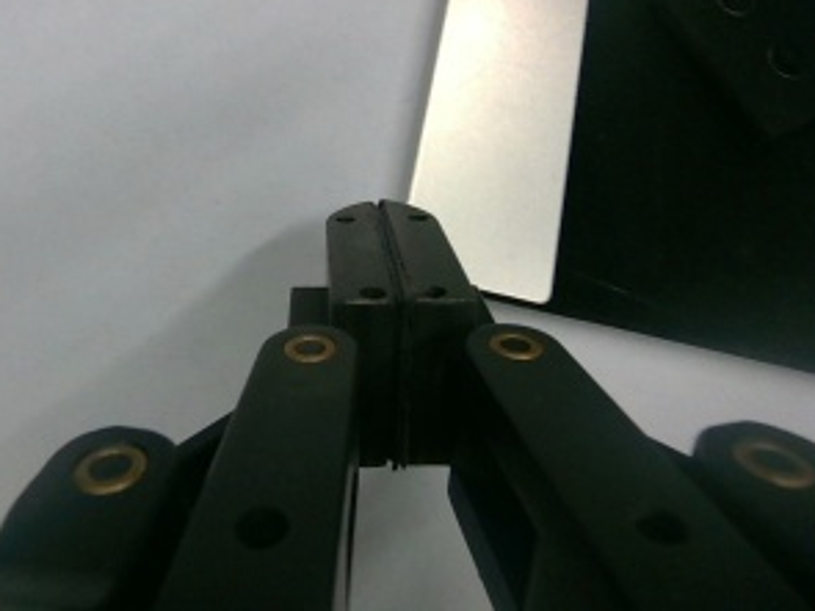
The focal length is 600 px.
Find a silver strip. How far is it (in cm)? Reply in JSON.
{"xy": [501, 114], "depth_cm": 12.2}
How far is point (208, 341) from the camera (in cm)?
10.5
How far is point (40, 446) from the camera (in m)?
0.10
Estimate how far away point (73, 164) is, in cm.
11.1
